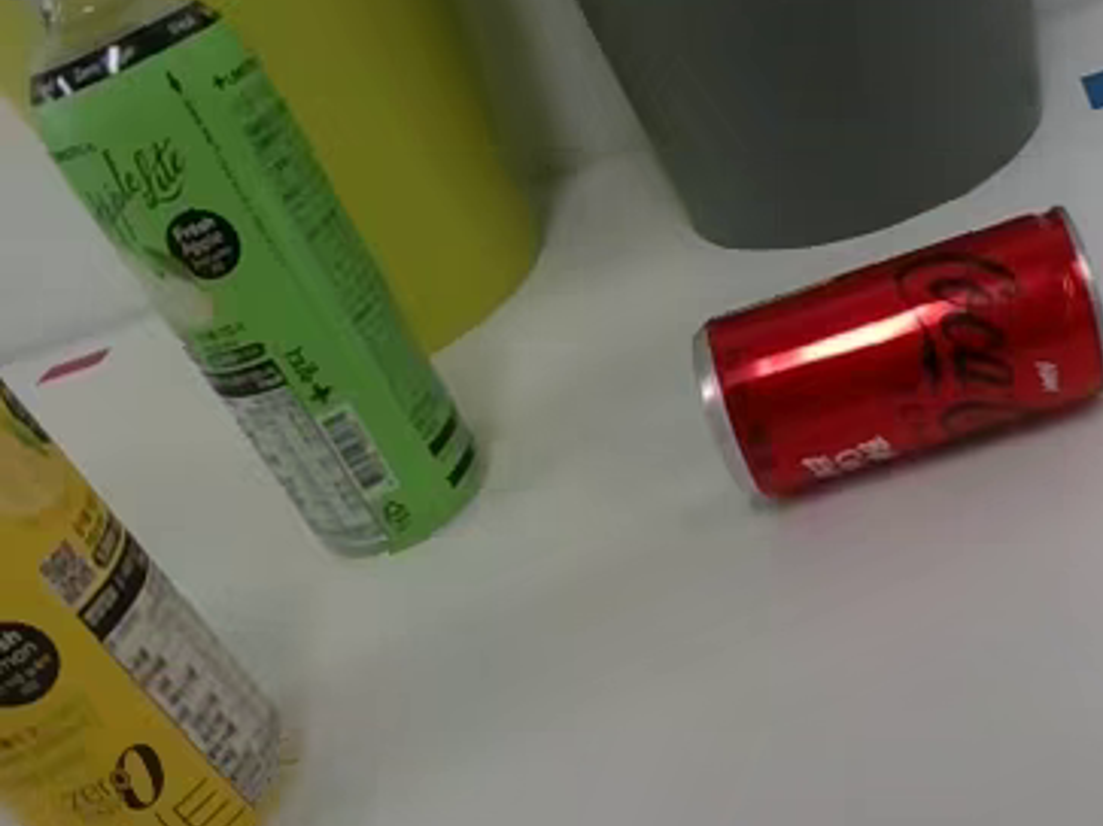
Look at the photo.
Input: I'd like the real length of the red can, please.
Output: 10.3 centimetres.
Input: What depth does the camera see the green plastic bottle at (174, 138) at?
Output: 31.2 centimetres.
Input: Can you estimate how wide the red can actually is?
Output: 5.0 centimetres.
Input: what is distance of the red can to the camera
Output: 30.3 centimetres.
